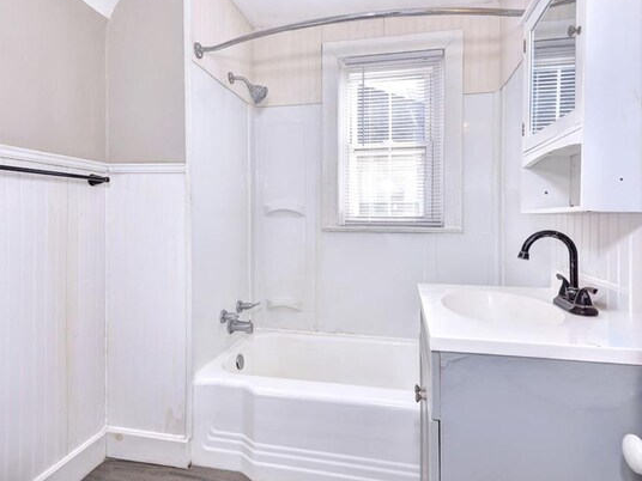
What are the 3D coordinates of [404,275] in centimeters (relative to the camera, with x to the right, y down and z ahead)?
(51, 22, 231)

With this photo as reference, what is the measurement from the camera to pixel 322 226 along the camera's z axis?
2398mm

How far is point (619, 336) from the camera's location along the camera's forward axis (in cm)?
88

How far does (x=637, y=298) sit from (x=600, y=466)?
43 cm

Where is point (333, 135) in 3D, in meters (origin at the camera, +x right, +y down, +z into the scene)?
(0.08, -0.66, 2.36)

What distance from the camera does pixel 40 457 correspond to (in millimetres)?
1496

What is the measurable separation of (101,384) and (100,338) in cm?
23

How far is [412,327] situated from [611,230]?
1.37 metres

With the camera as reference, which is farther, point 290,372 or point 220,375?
point 290,372

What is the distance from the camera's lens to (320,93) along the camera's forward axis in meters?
2.38

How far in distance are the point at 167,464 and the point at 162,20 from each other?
213cm

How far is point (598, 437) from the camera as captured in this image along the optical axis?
0.84 meters

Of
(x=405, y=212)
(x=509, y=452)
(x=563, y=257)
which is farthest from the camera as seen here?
(x=405, y=212)

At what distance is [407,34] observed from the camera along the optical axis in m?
2.26

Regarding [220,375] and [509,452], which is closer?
[509,452]

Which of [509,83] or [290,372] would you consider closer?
[509,83]

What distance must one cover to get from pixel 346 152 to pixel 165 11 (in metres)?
1.20

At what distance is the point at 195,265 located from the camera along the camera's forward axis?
1818 millimetres

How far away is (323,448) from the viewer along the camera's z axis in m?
1.63

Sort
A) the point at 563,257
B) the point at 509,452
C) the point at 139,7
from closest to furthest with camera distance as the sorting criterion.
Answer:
the point at 509,452 → the point at 563,257 → the point at 139,7

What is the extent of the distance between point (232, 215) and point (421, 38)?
1542mm

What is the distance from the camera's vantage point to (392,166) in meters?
2.30

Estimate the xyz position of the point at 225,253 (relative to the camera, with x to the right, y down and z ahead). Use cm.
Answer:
(-55, 7, 214)
